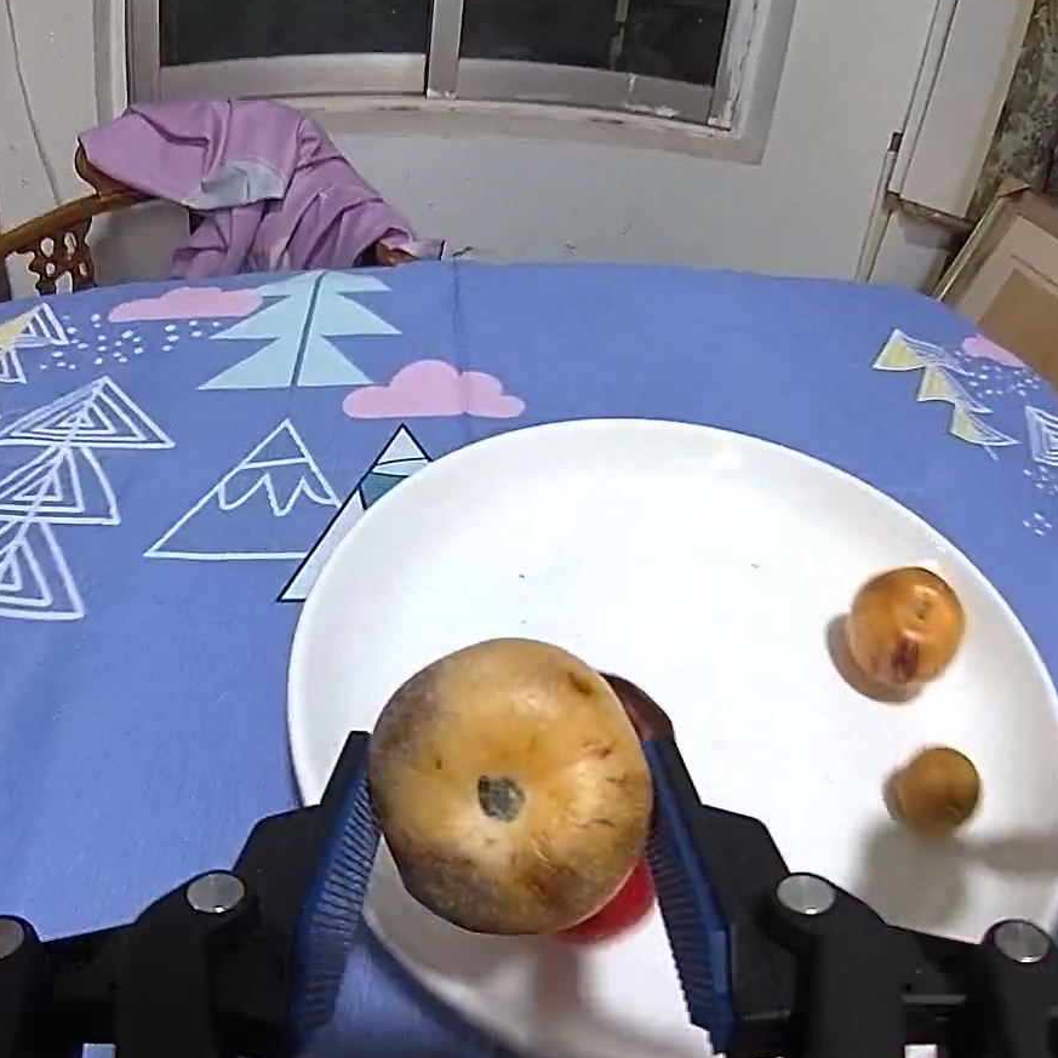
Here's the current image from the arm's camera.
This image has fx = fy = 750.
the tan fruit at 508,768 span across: 39 mm
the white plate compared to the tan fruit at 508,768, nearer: the tan fruit
